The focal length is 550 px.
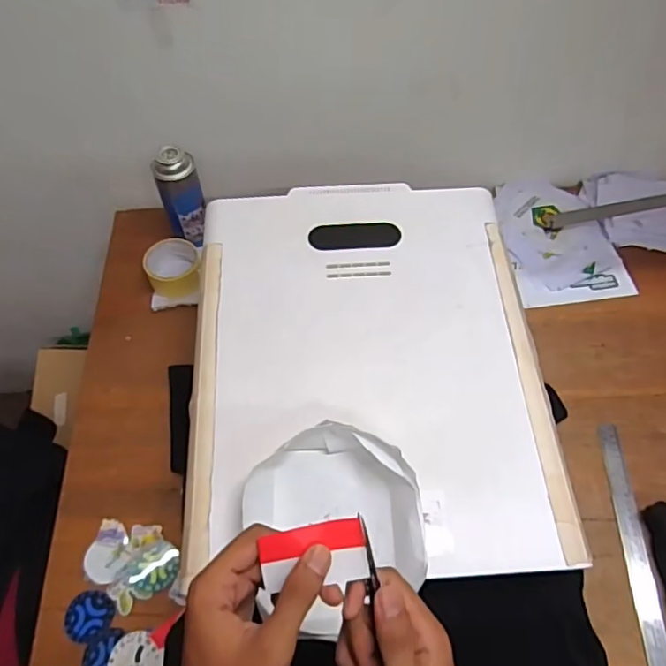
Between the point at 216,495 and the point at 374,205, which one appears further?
the point at 374,205

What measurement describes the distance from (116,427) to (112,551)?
0.164 m

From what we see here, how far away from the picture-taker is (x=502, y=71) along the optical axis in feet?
3.500

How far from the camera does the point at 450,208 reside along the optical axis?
29.42 inches

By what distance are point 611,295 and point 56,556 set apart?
890 mm

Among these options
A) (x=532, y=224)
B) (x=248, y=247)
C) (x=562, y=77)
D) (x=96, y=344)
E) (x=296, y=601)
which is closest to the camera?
(x=296, y=601)

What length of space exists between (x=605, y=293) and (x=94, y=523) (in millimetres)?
834

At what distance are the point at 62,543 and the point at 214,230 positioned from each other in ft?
1.457

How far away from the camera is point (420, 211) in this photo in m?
0.749

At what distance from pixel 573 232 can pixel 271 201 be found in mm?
527

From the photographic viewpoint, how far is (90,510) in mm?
709

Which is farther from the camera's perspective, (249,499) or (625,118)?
(625,118)

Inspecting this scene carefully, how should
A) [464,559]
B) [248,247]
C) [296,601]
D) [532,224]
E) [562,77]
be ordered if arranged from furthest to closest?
[562,77] → [532,224] → [248,247] → [464,559] → [296,601]

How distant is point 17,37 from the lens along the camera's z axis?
5.152ft

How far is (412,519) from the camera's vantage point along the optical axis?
0.511 m

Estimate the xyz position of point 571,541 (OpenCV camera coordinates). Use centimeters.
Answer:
(23.6, 20.7, 54.4)

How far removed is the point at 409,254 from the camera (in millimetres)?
715

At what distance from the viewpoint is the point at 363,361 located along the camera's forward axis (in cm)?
63.8

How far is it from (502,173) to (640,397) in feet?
1.940

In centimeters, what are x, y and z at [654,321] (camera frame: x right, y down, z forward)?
(50.6, -1.7, 86.3)

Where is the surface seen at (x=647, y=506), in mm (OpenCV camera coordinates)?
(407, 224, 710)

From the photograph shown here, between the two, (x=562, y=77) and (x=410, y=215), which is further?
(x=562, y=77)

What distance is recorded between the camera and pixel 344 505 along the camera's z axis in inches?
21.85
